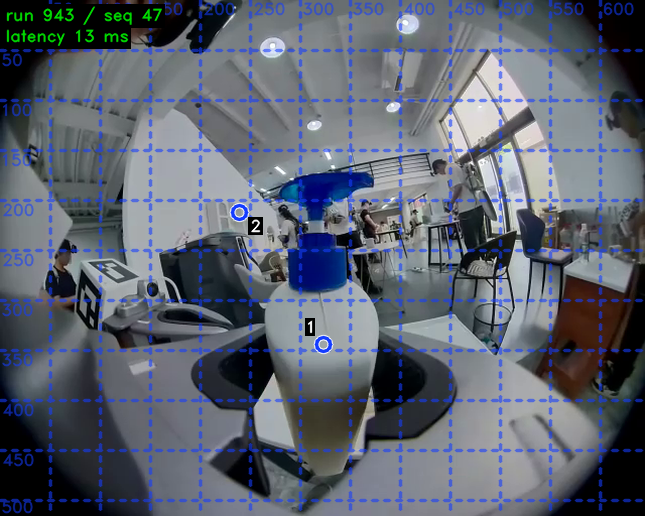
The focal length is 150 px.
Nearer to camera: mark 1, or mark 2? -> mark 1
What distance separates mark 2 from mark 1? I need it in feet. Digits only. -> 11.2
